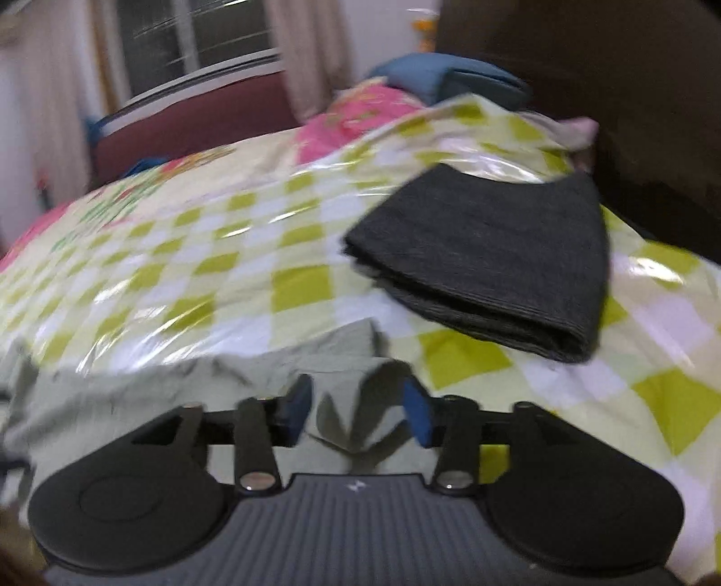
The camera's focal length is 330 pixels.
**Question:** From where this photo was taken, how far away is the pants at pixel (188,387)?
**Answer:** 0.224 m or so.

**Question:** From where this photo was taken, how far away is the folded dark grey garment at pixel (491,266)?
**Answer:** 0.243 m or so.

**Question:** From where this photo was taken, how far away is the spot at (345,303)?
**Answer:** 0.289 m or so.

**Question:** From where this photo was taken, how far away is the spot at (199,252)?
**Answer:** 0.445 m or so.

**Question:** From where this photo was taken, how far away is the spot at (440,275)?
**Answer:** 0.246 m or so.

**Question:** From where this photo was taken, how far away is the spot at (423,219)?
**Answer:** 0.295 m or so.

